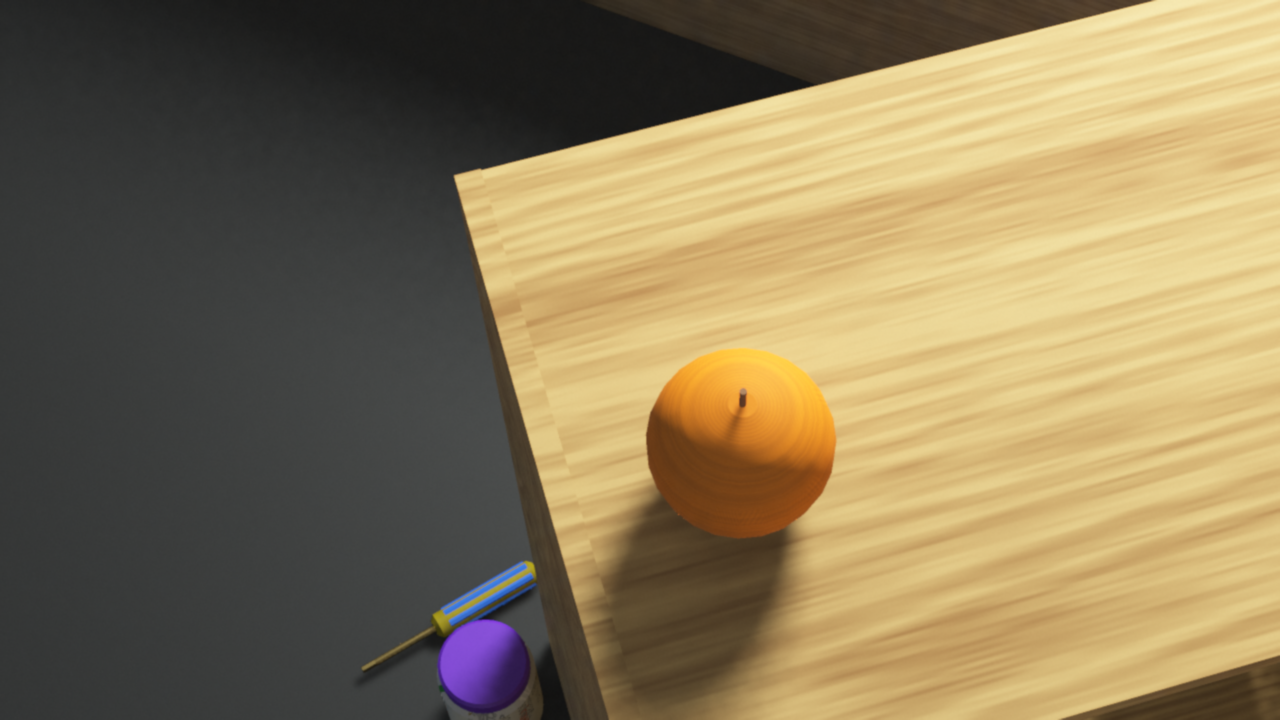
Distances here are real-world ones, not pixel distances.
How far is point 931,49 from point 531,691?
0.55 metres

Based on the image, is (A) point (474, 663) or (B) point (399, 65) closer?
(A) point (474, 663)

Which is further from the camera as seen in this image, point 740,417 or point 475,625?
point 475,625

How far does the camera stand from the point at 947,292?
75.3 cm

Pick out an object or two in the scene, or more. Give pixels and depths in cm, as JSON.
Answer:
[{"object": "screwdriver", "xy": [470, 607], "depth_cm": 128.7}]

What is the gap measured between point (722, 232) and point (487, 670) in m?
0.50

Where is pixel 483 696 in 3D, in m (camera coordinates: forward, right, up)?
(1.179, -0.095, -0.205)

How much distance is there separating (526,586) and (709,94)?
426 mm

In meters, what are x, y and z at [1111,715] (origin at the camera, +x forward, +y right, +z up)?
(0.961, 0.234, -0.177)

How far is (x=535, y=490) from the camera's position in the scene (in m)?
0.81

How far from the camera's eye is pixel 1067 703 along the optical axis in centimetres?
67.6

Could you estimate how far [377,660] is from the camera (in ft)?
4.19

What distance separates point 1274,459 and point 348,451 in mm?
780

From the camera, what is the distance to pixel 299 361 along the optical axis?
1.39 metres

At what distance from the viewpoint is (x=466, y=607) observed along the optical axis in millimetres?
1286

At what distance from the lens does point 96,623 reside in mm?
1307

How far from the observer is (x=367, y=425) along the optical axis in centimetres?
136.9
